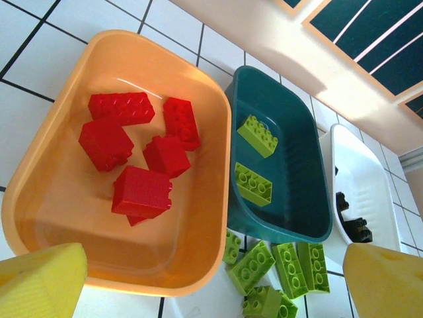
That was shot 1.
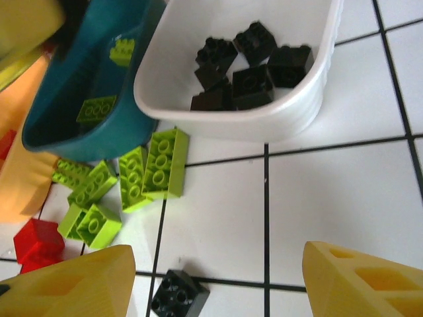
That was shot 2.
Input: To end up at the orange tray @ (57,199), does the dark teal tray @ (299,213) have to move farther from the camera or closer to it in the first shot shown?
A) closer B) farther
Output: A
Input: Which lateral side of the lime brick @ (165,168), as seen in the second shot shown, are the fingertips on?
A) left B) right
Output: B
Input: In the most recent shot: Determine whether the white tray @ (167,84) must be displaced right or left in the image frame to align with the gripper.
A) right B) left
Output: A
